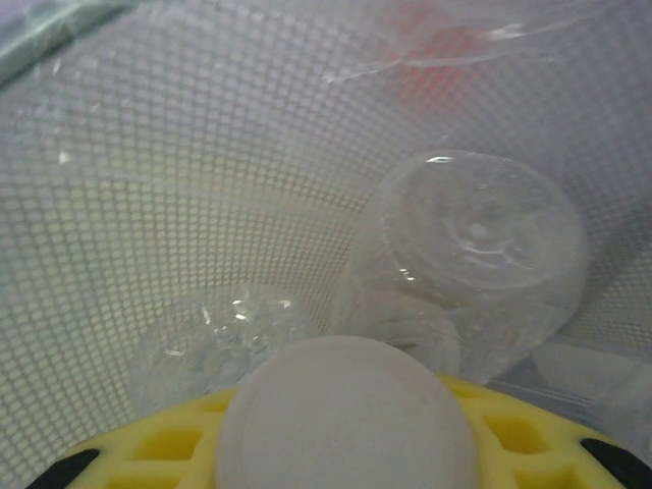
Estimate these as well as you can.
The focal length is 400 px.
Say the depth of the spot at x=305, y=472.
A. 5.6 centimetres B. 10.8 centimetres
A
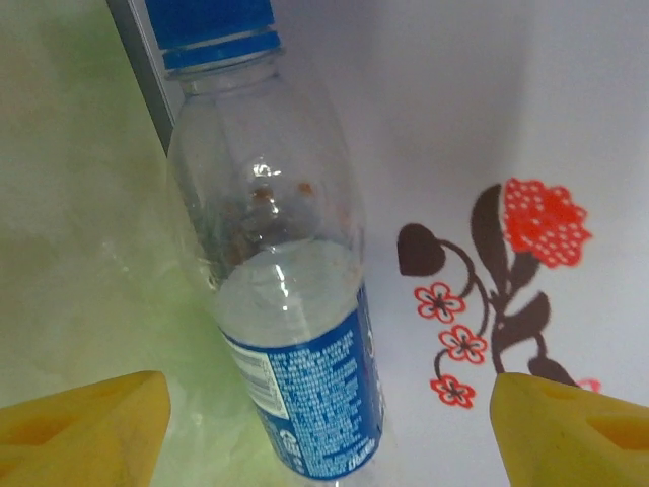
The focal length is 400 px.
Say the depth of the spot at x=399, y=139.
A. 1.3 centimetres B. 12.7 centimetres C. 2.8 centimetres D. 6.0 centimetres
B
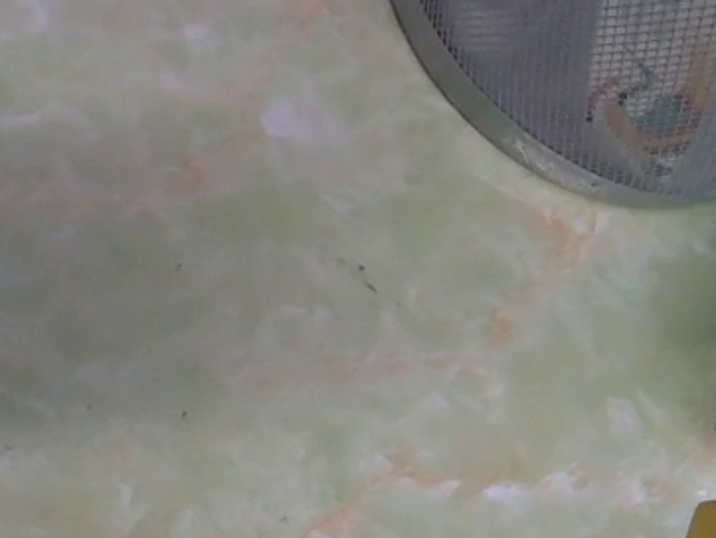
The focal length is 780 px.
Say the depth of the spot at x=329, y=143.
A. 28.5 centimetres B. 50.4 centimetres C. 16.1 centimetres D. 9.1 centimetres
A
